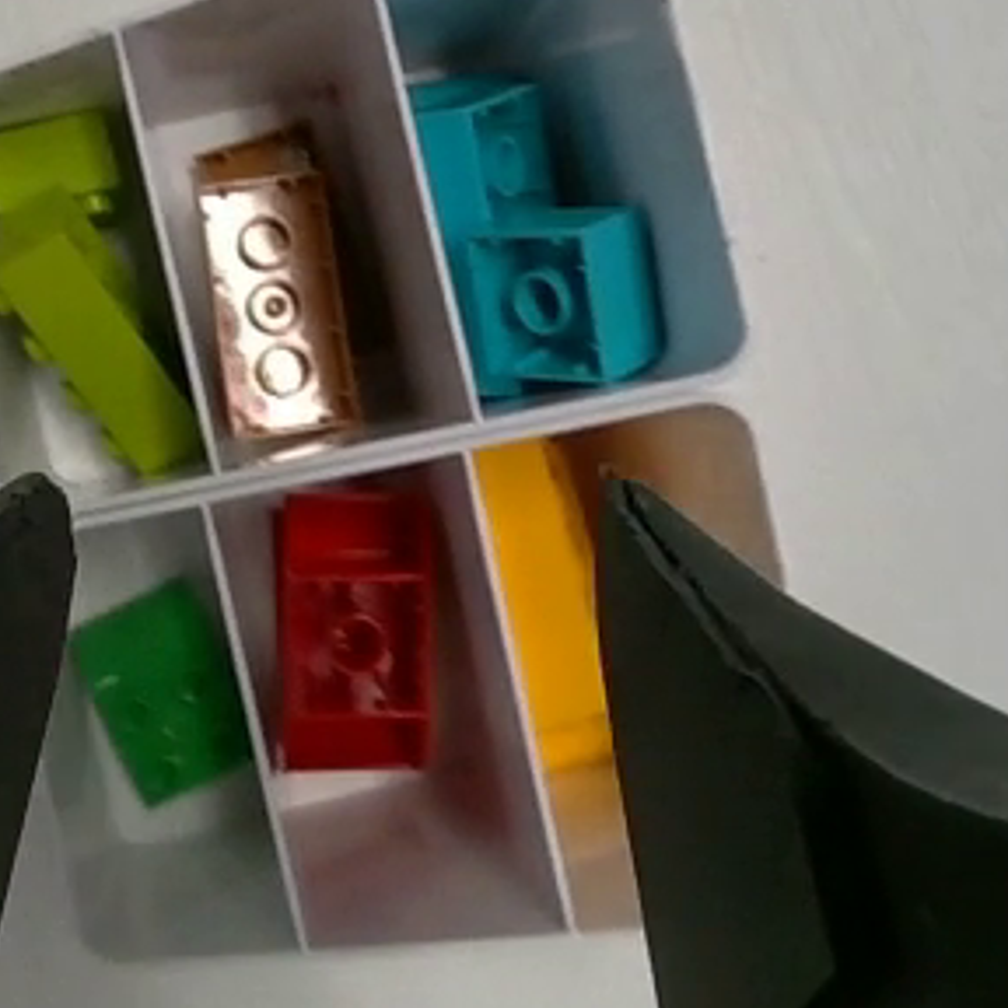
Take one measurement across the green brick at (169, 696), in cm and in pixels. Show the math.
Real size ≈ 4.8 cm
Edges: (126, 602), (208, 780)
Size in the image = √((208 − 126)² + (780 − 602)²) = 196 px
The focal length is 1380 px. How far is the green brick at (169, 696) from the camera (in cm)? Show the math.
Depth = focal length × real size / size in the image = 1380 × 4.8 / 196 = 33.8 cm
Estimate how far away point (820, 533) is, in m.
0.38
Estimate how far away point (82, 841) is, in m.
0.31
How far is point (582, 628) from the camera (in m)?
0.29
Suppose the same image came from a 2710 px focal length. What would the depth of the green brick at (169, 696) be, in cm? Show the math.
Depth = focal length × real size / size in the image = 2710 × 4.8 / 196 = 66.4 cm
